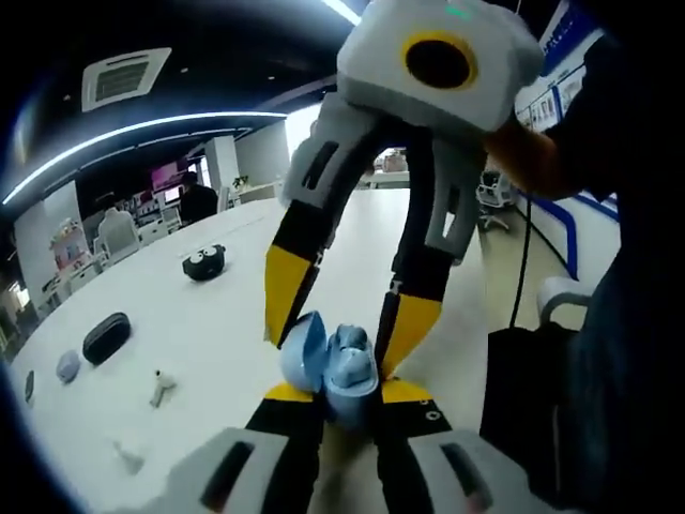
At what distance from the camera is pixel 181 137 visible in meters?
3.673

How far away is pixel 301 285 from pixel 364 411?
2.41 inches

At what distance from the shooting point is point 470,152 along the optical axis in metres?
0.088

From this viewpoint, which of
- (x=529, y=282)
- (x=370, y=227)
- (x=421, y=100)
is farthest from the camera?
(x=529, y=282)

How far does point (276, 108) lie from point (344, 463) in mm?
6012

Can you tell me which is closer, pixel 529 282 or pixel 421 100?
pixel 421 100

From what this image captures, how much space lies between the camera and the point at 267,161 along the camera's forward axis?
551.9 centimetres

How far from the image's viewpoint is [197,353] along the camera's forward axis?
15.2cm

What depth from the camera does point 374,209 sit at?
52.4cm

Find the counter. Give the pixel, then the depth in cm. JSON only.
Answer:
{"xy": [214, 311], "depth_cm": 21.0}

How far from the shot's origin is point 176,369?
0.133 meters

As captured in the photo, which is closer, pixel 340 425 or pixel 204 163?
pixel 340 425

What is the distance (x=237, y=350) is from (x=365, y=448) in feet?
0.401

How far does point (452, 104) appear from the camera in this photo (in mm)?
63

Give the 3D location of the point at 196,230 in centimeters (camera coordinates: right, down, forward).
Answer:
(-56.0, -14.5, 69.5)

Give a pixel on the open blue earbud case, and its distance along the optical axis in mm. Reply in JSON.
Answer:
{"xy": [330, 363], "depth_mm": 91}

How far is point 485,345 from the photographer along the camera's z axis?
0.130 metres

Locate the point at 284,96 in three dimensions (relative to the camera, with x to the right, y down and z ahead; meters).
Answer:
(-1.355, -3.718, 3.667)

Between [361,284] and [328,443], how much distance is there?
15.8cm
